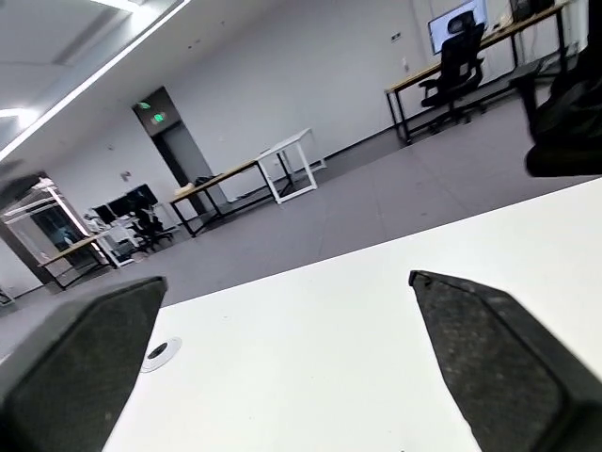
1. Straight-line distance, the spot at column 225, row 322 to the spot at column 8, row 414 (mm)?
392mm.
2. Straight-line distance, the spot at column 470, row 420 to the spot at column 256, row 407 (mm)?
235mm.
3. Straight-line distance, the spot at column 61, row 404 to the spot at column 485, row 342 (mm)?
86mm.
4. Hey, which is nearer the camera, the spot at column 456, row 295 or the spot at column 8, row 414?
The spot at column 8, row 414.
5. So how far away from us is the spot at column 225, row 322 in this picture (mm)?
422mm.
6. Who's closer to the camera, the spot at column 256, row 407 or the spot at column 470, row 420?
The spot at column 470, row 420.
